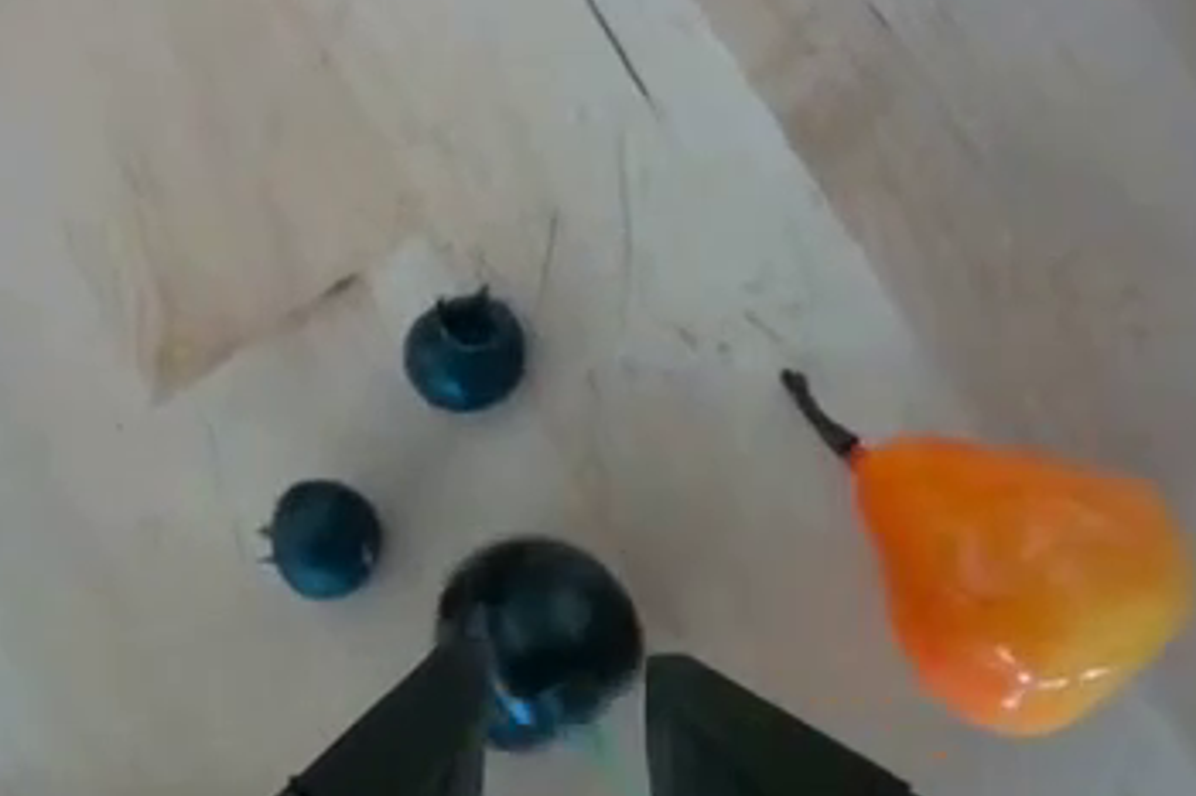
Q1. If a person has spotted the orange pear-like fruit near (1037, 558), is looking leftward in the picture the right advice for finding the smaller dark berry near (466, 350)?
A1. Yes

Q2. If the orange pear-like fruit near (1037, 558) is dragged toward the smaller dark berry near (466, 350), which side of the orange pear-like fruit near (1037, 558) leads, right or left?
A2. Left

